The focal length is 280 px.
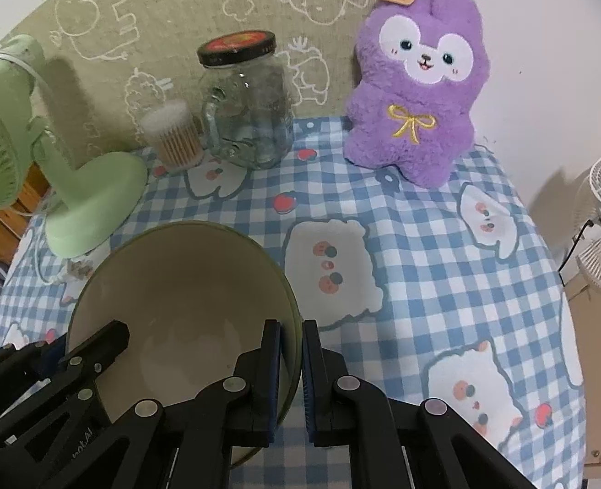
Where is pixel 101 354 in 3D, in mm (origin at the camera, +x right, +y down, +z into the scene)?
(-101, 55, 109)

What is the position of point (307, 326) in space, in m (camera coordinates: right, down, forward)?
(0.003, 0.033, 0.109)

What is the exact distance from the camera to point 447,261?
0.740 feet

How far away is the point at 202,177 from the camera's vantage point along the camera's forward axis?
0.299 meters

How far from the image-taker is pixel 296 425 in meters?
0.163

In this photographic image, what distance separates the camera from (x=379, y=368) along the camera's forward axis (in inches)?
7.13

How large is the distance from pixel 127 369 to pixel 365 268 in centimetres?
18.7

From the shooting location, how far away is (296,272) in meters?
0.227

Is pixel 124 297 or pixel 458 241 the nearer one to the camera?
pixel 124 297

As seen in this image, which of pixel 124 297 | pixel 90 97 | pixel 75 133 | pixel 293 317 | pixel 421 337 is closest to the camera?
pixel 293 317

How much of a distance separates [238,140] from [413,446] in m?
0.273

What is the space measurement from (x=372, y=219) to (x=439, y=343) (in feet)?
0.402

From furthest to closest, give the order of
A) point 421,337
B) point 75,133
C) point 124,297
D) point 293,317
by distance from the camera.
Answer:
1. point 75,133
2. point 421,337
3. point 124,297
4. point 293,317

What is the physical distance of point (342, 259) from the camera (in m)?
0.231

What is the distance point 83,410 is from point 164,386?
0.073m

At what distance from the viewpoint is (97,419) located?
69 millimetres

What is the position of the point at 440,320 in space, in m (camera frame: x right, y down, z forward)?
(0.111, 0.058, 0.197)

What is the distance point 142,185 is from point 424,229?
1.033ft

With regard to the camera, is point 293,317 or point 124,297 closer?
point 293,317

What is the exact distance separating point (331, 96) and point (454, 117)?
0.529 ft

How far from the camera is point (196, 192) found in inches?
11.30

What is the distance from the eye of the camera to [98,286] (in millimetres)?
128

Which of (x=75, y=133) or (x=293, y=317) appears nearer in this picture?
(x=293, y=317)
